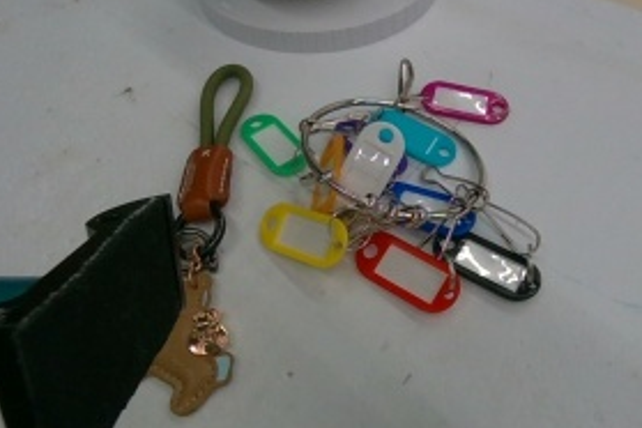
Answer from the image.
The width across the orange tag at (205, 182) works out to 2.2 cm.
